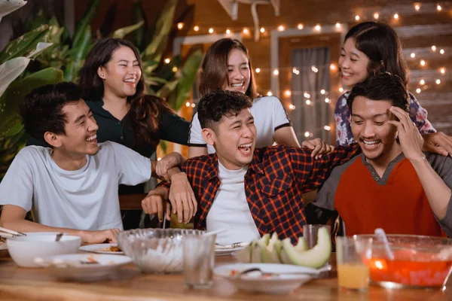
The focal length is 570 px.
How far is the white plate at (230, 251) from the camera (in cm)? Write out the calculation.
Edges: (214, 248), (242, 248)
Actual span ≈ 7.7 cm
Span in pixels = 242 - 214 = 28 px
Distance from the camera = focal length × actual span / span in pixels = 570 × 7.7 / 28 = 156.8 cm
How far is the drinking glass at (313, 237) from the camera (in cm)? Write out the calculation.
Edges: (303, 236), (331, 236)
Actual span ≈ 7.0 cm
Span in pixels = 331 - 303 = 28 px
Distance from the camera = focal length × actual span / span in pixels = 570 × 7.0 / 28 = 142.5 cm
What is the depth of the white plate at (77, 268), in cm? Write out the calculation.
Edges: (35, 261), (132, 261)
Actual span ≈ 21.8 cm
Span in pixels = 132 - 35 = 97 px
Distance from the camera = focal length × actual span / span in pixels = 570 × 21.8 / 97 = 128.1 cm
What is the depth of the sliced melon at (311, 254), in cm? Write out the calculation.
Edges: (281, 247), (331, 247)
Actual span ≈ 11.4 cm
Span in pixels = 331 - 281 = 50 px
Distance from the camera = focal length × actual span / span in pixels = 570 × 11.4 / 50 = 130.0 cm
